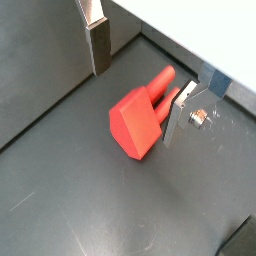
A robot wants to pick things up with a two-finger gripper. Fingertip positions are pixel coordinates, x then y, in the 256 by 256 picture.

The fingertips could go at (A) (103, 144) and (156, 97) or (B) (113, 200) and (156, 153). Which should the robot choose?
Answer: A

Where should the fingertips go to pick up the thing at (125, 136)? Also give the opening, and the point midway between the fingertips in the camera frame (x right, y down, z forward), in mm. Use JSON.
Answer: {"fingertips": [[117, 145], [154, 106]], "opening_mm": 65, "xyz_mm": [15, -3, 197]}

